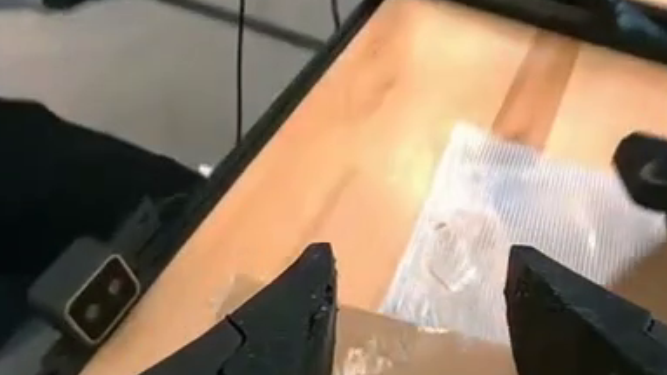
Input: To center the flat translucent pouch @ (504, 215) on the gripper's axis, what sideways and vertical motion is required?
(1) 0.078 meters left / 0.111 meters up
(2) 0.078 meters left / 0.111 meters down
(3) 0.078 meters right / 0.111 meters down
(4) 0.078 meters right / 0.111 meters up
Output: (3)
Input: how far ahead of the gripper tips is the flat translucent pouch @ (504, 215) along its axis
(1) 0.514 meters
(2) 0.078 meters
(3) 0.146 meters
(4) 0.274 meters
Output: (4)
